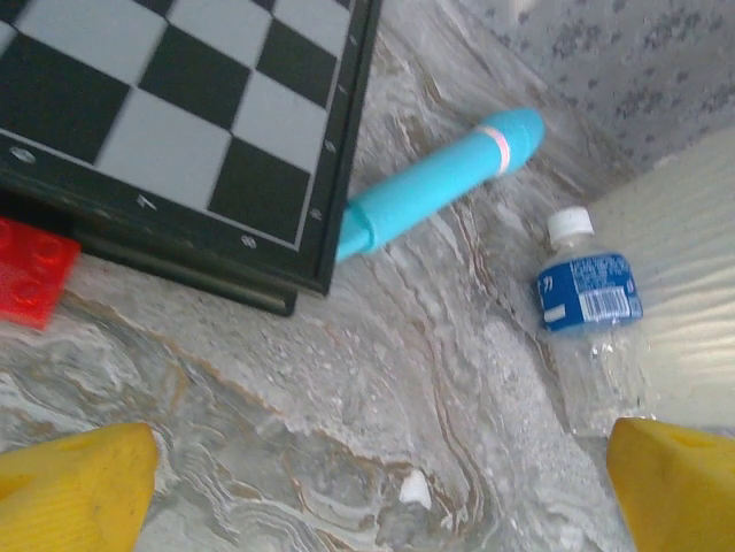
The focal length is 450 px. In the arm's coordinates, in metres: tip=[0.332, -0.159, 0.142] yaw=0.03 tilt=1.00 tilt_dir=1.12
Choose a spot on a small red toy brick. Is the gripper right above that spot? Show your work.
Small red toy brick: at (32, 270)
Going straight down, the gripper lands at: (205, 455)
Gap right in the picture ≈ -0.074 m
Gap up in the picture ≈ 0.058 m
Picture right, in the arm's axes = (cos(yaw), sin(yaw)) = (cos(0.03), sin(0.03)) = (1.000, 0.030)
Picture up, in the arm's axes = (-sin(yaw), cos(yaw)) = (-0.030, 1.000)
Move = gap right × picture right + gap up × picture up = -0.074 × (1.000, 0.030) + 0.058 × (-0.030, 1.000) = (-0.076, 0.056) m
Target = tip + move = (0.332, -0.159) + (-0.076, 0.056) = (0.256, -0.103) m
Length of the move = √((-0.076)² + 0.056²) = 0.094 m
Lined up (within 0.02 m)? 0.094 ≥ 0.02, so no
